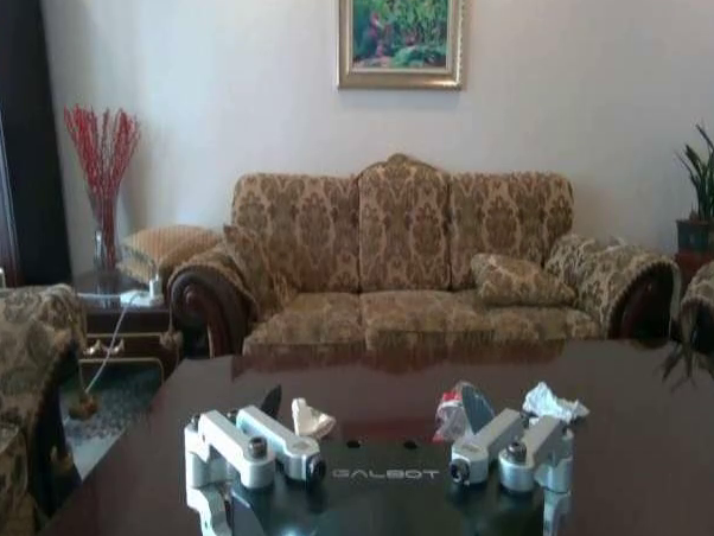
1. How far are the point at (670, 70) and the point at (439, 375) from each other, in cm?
Approx. 263 centimeters
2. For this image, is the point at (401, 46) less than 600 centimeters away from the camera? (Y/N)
Y
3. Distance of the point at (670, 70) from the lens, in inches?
Approx. 101 inches
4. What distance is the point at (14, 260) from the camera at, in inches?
Approx. 83 inches
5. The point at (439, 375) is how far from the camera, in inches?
Approx. 44 inches
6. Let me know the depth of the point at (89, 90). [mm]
Approx. 2406 millimeters
